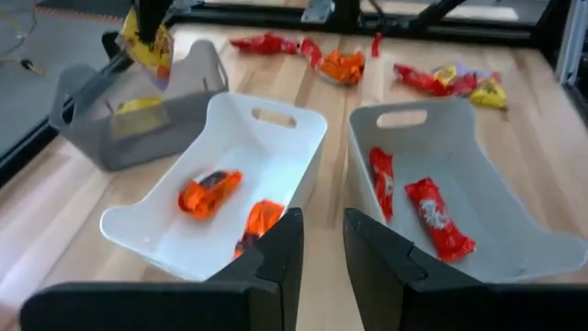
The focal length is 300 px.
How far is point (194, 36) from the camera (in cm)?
60.3
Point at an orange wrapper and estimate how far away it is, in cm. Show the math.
Position in the image: (203, 197)
Opposite edges: (188, 213), (225, 171)
Size in the image = √((225 - 188)² + (213 - 171)²) = 56 px
Actual size ≈ 6.1 cm
Depth = focal length · actual size / size in the image = 300 · 6.1 / 56 = 32.7 cm
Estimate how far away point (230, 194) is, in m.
0.34
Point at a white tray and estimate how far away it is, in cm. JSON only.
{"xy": [250, 145], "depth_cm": 38.1}
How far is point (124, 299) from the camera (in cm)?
3.5
